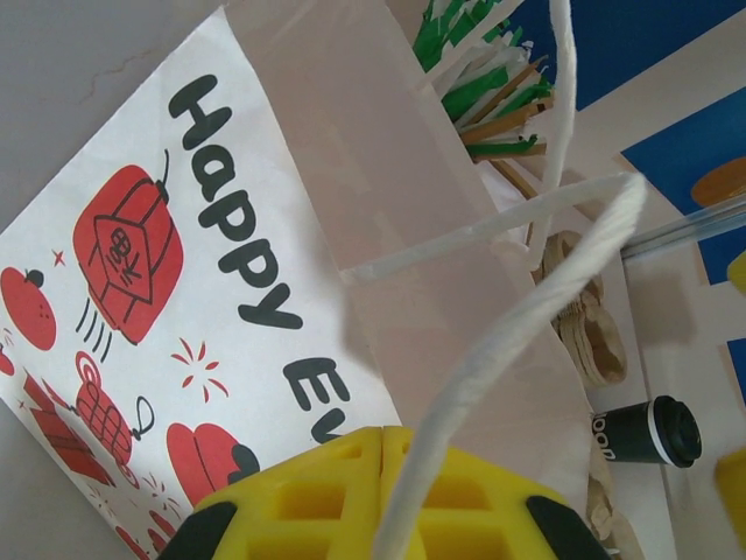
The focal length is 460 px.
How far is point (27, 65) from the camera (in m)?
0.340
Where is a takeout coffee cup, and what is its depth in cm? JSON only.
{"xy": [656, 431], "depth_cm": 56.1}
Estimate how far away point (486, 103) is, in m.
0.360
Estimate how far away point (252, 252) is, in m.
0.125
